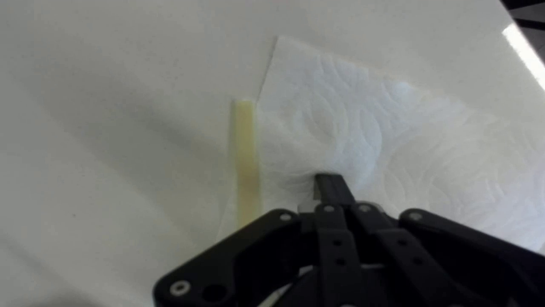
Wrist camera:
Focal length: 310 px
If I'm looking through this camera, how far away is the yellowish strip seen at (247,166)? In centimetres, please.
16.8 cm
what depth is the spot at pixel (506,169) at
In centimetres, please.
16.4 cm
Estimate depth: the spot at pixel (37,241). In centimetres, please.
18.8 cm
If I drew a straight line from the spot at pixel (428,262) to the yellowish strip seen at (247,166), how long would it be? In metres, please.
0.101 m
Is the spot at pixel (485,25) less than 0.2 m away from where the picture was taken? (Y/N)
Y
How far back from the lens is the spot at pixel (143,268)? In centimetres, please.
19.1 cm
